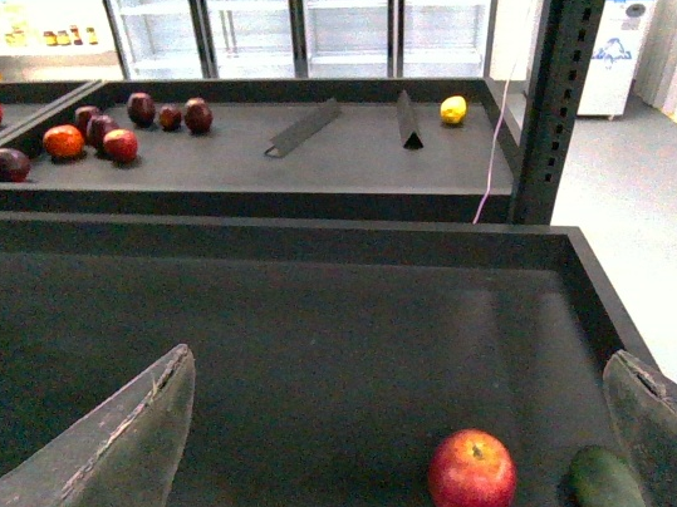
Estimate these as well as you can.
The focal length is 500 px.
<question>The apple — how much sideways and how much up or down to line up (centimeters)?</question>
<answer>9.2 to the right, 32.8 down</answer>
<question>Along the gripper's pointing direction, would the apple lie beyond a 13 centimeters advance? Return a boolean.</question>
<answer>true</answer>
